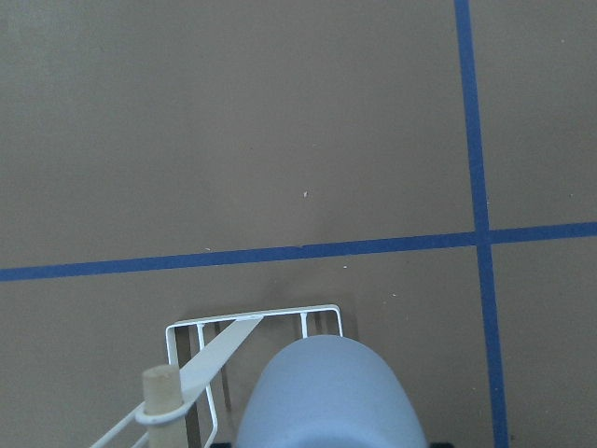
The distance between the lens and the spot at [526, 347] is 310 millimetres.
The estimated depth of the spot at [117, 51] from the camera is 347 millimetres.
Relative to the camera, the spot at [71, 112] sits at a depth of 351 millimetres.
